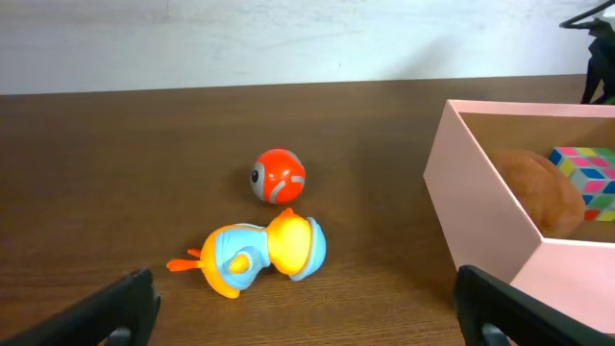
On a slide of this picture viewed from its reverse side, which way from the colourful cube seen at (586,163) is the red ball, left or right?
1) left
2) right
-> 2
Suppose the colourful cube seen at (586,163) leans over sideways onto the red ball. Which side of the colourful cube seen at (586,163) should be propped, right or left, camera's view?
1) left
2) right
-> 1
